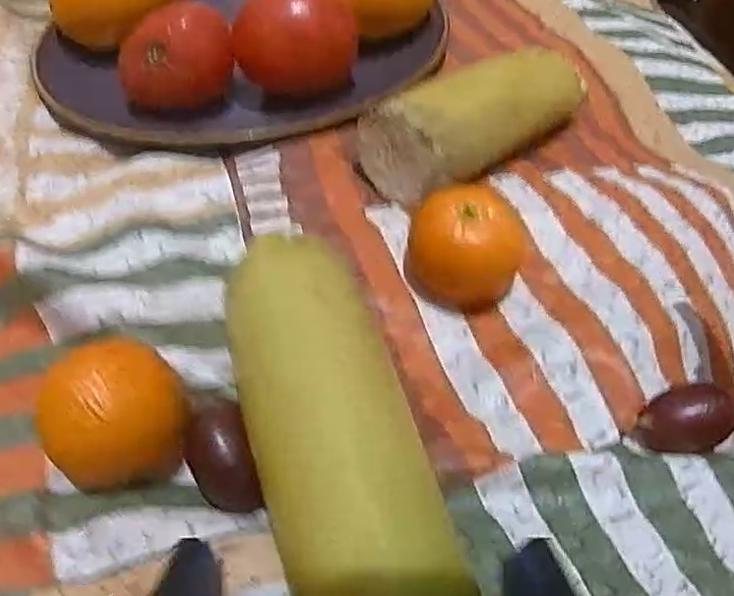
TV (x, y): Not visible
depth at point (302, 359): 0.122 meters
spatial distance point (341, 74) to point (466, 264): 0.108 meters
